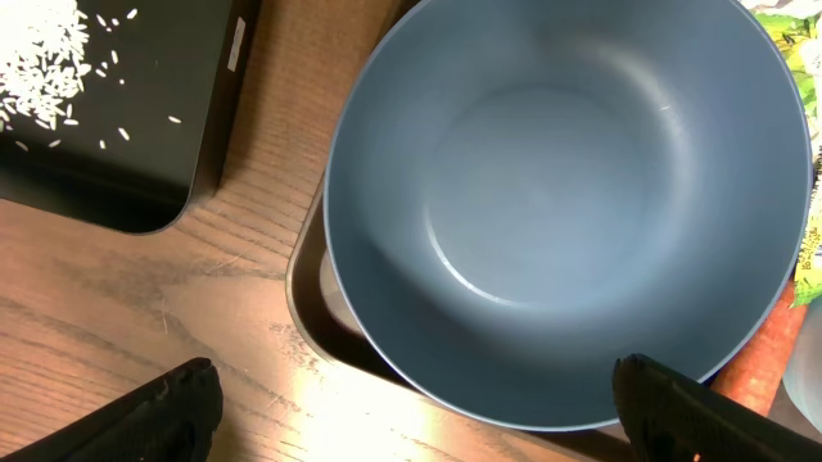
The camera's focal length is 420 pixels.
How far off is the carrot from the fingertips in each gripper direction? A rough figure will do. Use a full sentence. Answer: To land the fingertips on the carrot, translate the gripper 18 centimetres to the right, 9 centimetres down and 9 centimetres forward.
